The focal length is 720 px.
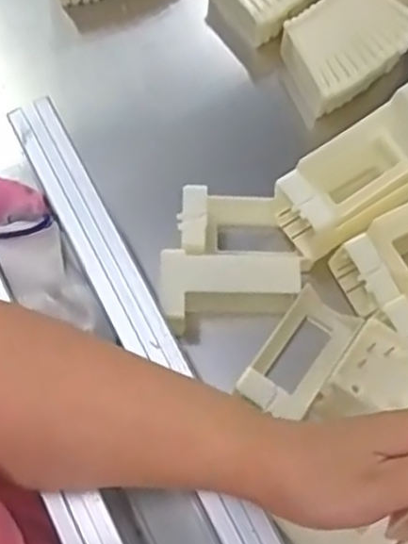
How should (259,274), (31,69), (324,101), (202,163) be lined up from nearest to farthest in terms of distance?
(259,274)
(324,101)
(31,69)
(202,163)

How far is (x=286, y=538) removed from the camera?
46.7 cm

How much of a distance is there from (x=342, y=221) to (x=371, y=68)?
15.2cm

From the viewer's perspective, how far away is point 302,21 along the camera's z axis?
60.1cm

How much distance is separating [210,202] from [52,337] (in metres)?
0.23

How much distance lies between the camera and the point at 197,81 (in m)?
0.74

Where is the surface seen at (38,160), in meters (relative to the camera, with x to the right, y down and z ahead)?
(-0.102, -0.069, 0.447)

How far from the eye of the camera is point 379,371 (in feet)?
1.50

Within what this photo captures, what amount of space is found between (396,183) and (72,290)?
24.9 cm

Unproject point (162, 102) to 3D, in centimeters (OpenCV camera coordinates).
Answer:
(-4.3, -17.6, 75.1)

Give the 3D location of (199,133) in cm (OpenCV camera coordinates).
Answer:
(-0.5, -15.0, 77.9)

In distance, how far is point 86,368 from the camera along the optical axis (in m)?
0.34

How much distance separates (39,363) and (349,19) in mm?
413

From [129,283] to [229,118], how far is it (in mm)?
387

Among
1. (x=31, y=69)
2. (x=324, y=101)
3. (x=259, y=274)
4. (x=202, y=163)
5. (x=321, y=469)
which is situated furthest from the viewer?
(x=202, y=163)

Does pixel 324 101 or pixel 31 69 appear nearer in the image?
pixel 324 101

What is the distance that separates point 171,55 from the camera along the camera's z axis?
2.316 ft

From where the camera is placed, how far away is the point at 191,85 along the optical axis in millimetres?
738

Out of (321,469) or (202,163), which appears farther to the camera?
(202,163)

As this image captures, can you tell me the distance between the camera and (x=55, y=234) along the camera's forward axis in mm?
430

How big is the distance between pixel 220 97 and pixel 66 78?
0.515 ft

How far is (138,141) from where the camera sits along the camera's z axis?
30.86 inches

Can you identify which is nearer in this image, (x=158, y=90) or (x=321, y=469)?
(x=321, y=469)
